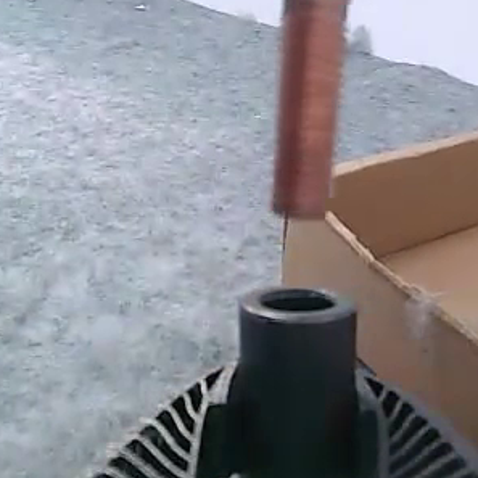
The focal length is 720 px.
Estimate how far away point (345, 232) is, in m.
0.202
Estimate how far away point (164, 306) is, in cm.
23.5
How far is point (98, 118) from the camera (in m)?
0.370
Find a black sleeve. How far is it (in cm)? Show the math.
Location: (296, 399)
Edge pixels: (237, 410), (358, 410)
Size in pixels = 358 - 237 = 121 px
Physical size ~ 1.9 cm
Depth = focal length * physical size / size in pixels = 720 * 1.9 / 121 = 11.3 cm
